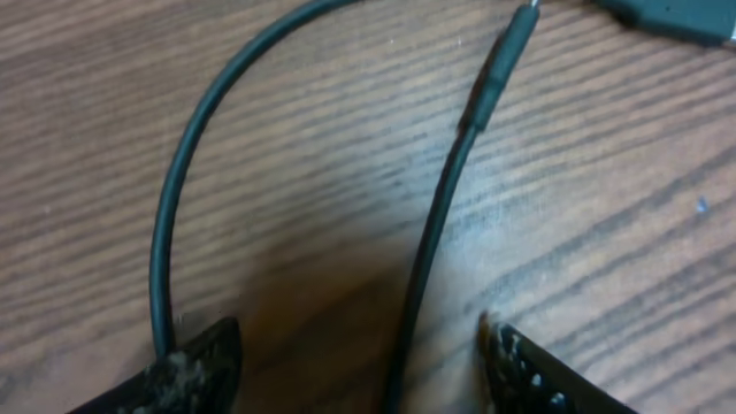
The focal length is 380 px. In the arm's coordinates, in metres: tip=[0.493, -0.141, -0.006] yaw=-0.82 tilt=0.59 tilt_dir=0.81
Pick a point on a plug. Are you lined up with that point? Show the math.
Plug: pixel (694, 21)
Where the gripper would land: (365, 336)
Offset right in the image ≈ 0.092 m
Offset up in the image ≈ 0.088 m
Image right, in the arm's axes = (cos(yaw), sin(yaw)) = (cos(-0.82), sin(-0.82)) = (0.682, -0.731)
Image up, in the arm's axes = (-sin(yaw), cos(yaw)) = (0.731, 0.682)
Move = offset right × image right + offset up × image up = 0.092 × (0.682, -0.731) + 0.088 × (0.731, 0.682) = (0.127, -0.007) m
Goal = tip + move = (0.493, -0.141) + (0.127, -0.007) = (0.620, -0.148) m
Length of the move = √(0.127² + (-0.007)²) = 0.127 m
Lined up (within 0.02 m)? 0.127 ≥ 0.02, so no
